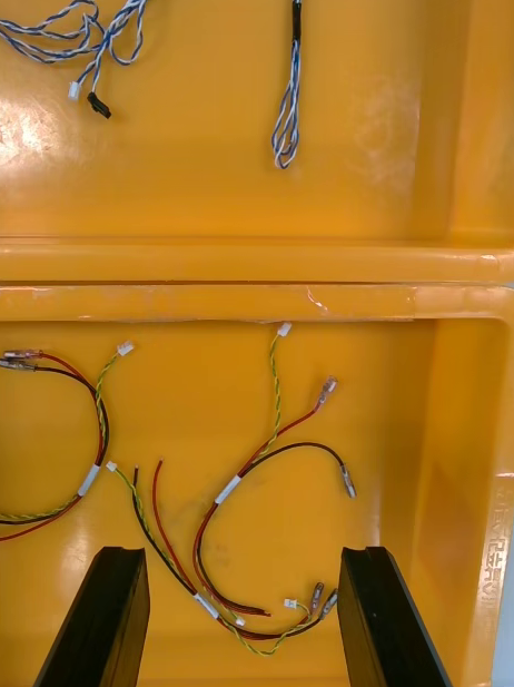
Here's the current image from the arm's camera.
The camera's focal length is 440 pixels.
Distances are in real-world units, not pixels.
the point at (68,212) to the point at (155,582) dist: 24 cm
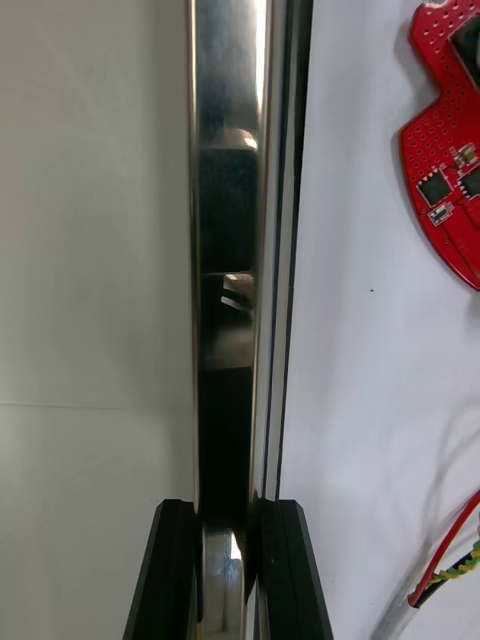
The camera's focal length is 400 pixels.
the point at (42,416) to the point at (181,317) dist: 5 cm
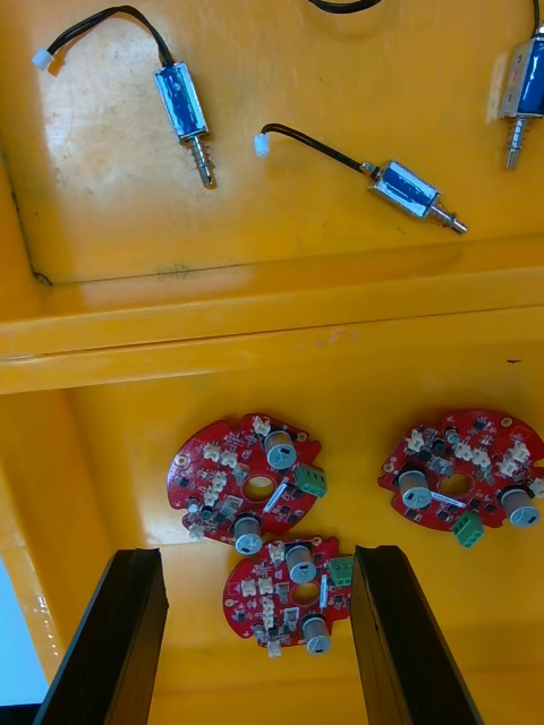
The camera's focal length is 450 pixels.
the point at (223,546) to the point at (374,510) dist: 10 cm
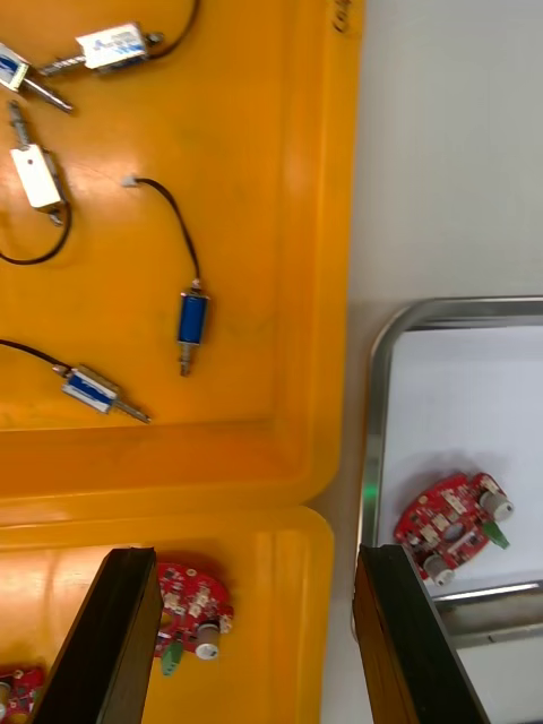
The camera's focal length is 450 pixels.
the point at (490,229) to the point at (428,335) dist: 8 cm
